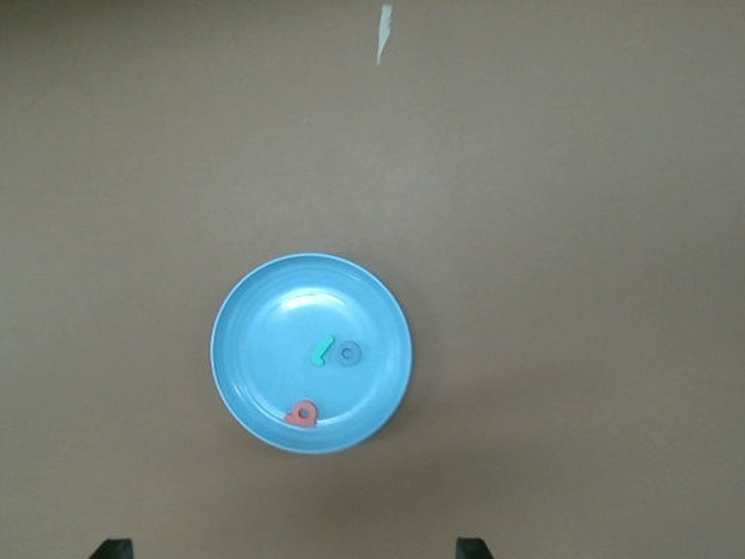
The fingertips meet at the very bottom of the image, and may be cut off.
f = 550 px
The gripper's remaining advance to be level with the blue plate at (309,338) is 38.9cm.
